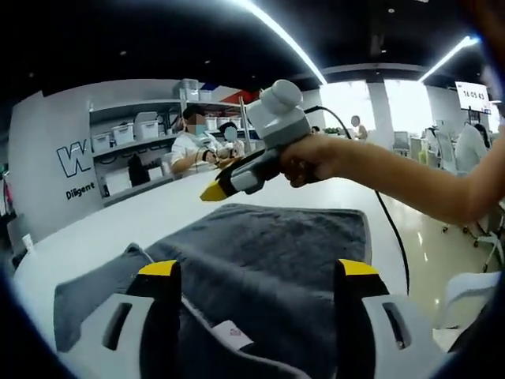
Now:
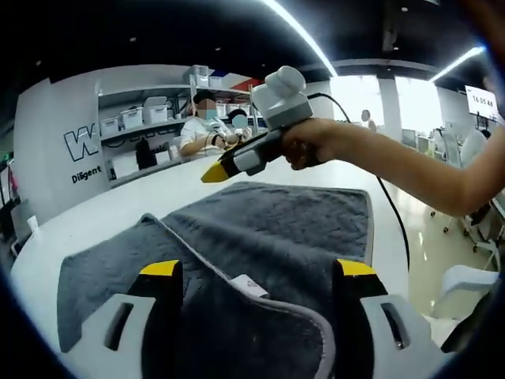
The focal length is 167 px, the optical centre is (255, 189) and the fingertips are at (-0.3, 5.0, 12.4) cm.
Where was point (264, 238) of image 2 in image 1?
[250, 274]
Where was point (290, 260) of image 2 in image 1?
[278, 302]
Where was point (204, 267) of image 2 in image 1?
[186, 309]
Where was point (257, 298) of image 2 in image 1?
[236, 351]
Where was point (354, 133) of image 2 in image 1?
[353, 148]
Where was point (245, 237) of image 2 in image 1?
[229, 273]
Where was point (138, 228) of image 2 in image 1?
[124, 258]
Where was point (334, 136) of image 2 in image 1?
[332, 153]
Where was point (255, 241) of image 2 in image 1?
[240, 278]
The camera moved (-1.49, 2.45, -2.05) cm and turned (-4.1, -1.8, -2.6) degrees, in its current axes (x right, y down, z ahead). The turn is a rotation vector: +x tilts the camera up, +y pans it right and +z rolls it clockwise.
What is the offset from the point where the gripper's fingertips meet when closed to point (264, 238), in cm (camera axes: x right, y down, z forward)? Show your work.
In image 1: (250, 274)
Lens distortion: too large to triangulate
Estimated depth ≈ 19.4 cm
Right of the camera = (x - centre x) × depth / focal length = (264 - 255) × 19.4 / 167 = 1.0 cm
Down from the camera = (y - centre y) × depth / focal length = (238 - 189) × 19.4 / 167 = 5.7 cm
From the fingertips = (right, down, depth) - fingertips = (1.0, 5.7, 19.4) - (-0.3, 5.0, 12.4) = (1.3, 0.7, 7.0) cm
Between the fingers? no
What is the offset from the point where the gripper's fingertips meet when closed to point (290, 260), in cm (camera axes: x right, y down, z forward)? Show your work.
In image 1: (278, 302)
Lens distortion: too large to triangulate
Estimated depth ≈ 15.2 cm
Right of the camera ≈ 3.5 cm
Down from the camera ≈ 7.0 cm
From the fingertips = (right, down, depth) - fingertips = (3.5, 7.0, 15.2) - (-0.3, 5.0, 12.4) = (3.8, 2.0, 2.8) cm
Between the fingers? no
